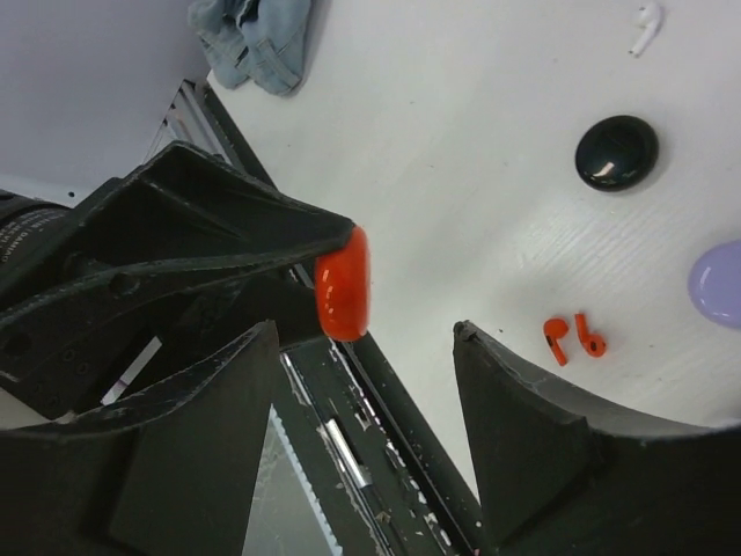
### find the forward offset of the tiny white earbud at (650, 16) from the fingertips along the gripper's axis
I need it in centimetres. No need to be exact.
23 cm

